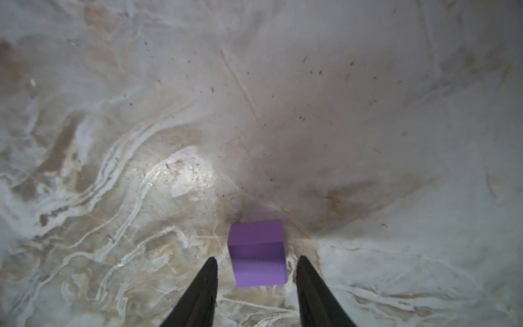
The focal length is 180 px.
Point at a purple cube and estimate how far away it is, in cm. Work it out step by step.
Position in the image: (257, 240)
Edge pixels: (254, 222), (260, 285)
Size in pixels = √((260 − 254)² + (285 − 222)²) = 63 px
Real size ≈ 3.3 cm
Distance = focal length × real size / size in pixels = 180 × 3.3 / 63 = 9.4 cm
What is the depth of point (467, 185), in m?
0.095
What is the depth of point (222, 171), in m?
0.094
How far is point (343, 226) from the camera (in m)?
0.106
